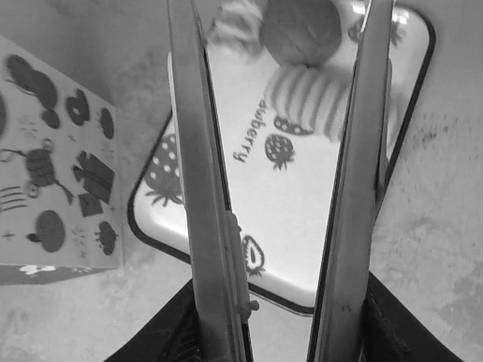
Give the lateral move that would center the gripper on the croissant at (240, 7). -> 50 mm to the left.
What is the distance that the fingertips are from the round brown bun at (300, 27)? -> Around 355 mm.
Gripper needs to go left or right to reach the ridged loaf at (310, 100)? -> Right.
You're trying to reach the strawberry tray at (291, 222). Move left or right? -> Right.
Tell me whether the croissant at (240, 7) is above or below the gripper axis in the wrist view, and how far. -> 37 mm up.
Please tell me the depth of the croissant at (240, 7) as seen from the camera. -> Around 424 mm.
